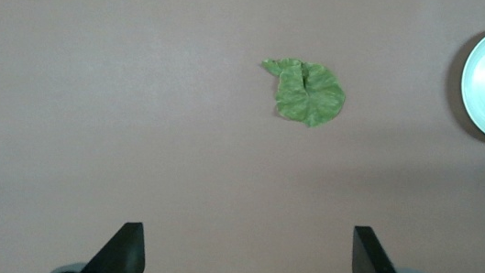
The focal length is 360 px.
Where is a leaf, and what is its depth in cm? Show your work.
Pixel: (310, 96)
Edges: (297, 60), (318, 124)
Size in the image = √((318 - 297)² + (124 - 60)²) = 67 px
Physical size ≈ 11.3 cm
Distance from the camera = focal length · physical size / size in the image = 360 · 11.3 / 67 = 60.7 cm
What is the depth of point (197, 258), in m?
0.611
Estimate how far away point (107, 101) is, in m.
0.605
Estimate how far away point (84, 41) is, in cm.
60.3
